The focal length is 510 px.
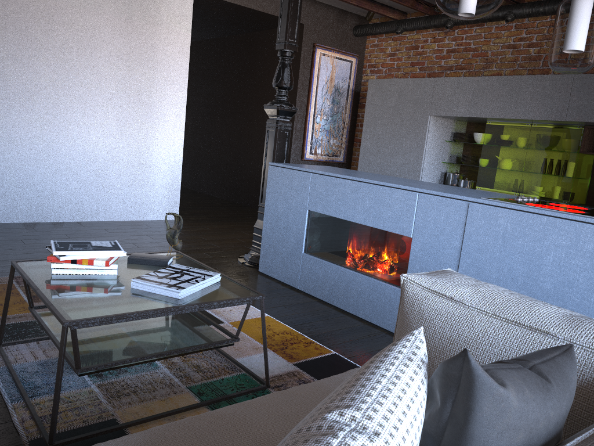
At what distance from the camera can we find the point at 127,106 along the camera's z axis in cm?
516

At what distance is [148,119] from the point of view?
210 inches

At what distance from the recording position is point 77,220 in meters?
5.07

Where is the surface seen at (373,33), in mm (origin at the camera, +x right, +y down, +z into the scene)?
(987, -2468, 6606)

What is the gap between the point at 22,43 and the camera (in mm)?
4484

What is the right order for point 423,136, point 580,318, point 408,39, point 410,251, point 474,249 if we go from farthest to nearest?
point 408,39 → point 423,136 → point 410,251 → point 474,249 → point 580,318

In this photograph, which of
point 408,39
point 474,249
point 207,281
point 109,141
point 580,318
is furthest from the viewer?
point 408,39

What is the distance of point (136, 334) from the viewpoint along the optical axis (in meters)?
2.06

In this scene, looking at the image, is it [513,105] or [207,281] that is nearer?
[207,281]

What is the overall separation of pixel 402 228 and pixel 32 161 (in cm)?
360

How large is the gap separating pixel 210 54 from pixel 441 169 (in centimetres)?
430

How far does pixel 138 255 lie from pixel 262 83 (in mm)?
5132

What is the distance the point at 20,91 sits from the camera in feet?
14.9

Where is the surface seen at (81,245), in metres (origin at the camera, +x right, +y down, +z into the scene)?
(-0.90, 0.08, 2.14)

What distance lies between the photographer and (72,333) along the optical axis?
162cm

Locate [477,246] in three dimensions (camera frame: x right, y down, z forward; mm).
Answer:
(872, 98, 2491)

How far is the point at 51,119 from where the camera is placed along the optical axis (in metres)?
4.74

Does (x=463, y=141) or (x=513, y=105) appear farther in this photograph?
(x=463, y=141)

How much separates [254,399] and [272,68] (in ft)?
19.9

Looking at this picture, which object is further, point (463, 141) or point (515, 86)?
point (463, 141)

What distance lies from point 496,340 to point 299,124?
5495 millimetres

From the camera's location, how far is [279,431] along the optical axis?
1133 millimetres

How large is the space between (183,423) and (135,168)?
4.52 metres
